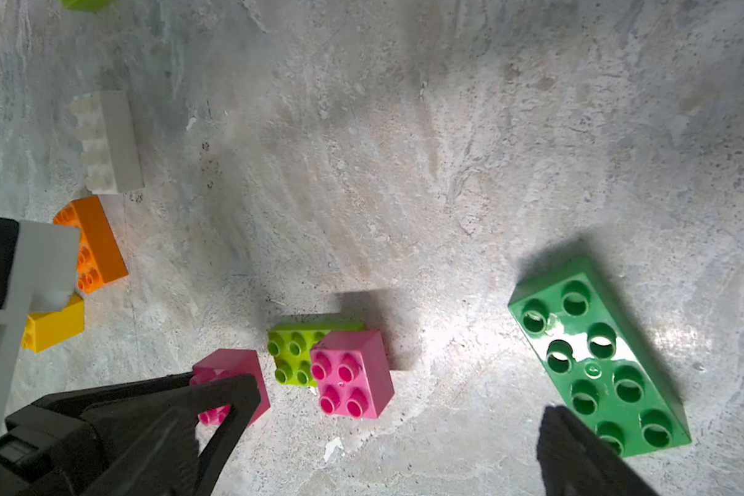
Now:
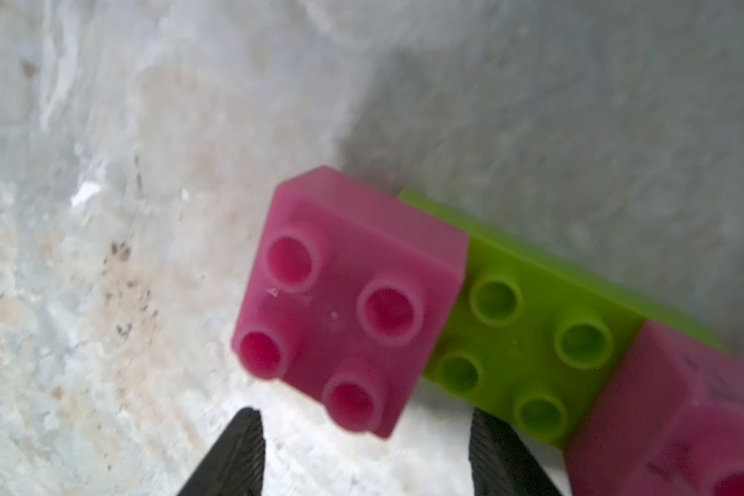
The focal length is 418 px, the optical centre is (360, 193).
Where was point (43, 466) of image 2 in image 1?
[184, 272]
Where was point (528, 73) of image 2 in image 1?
[334, 24]
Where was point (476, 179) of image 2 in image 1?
[325, 73]
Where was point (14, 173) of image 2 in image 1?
[164, 122]
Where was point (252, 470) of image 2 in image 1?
on the gripper
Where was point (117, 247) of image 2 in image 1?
[204, 145]
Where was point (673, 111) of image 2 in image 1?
[384, 24]
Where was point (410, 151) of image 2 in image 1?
[301, 68]
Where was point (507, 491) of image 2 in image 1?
on the gripper
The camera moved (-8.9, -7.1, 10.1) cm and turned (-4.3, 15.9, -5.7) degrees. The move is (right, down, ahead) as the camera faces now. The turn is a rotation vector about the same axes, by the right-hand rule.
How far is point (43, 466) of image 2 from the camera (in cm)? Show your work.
Match in image 1: (184, 272)
Lens distortion: small, but non-square pixels can throw off triangulation
Depth ≈ 13.8 cm
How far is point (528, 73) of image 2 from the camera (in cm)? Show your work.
Match in image 1: (334, 24)
Lens distortion: small, but non-square pixels can throw off triangulation
Depth ≈ 8.1 cm
